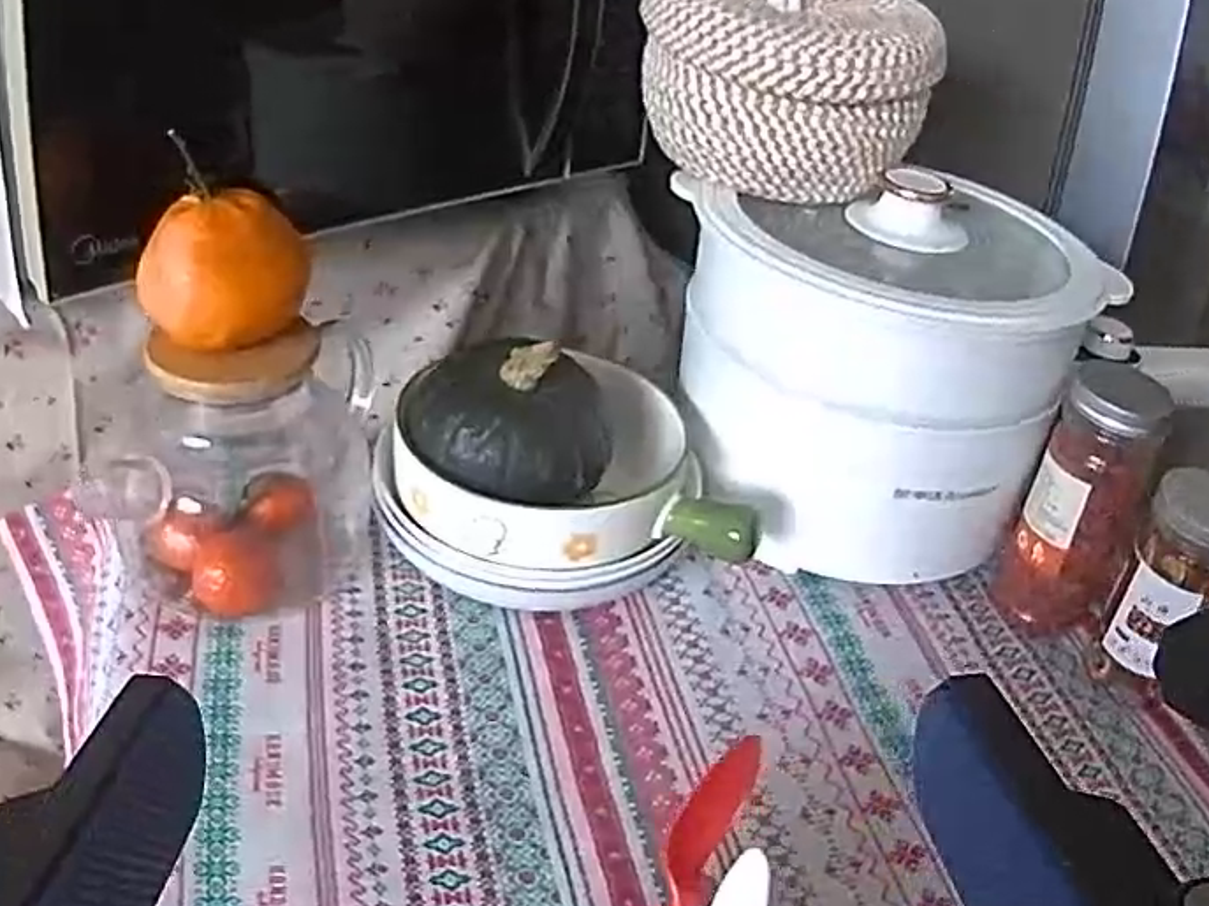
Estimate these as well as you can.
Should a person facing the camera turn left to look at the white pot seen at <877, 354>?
yes

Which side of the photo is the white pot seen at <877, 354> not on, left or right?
left

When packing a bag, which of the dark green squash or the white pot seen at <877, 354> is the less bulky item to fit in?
the dark green squash

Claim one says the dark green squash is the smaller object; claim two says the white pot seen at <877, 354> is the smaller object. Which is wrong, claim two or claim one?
claim two

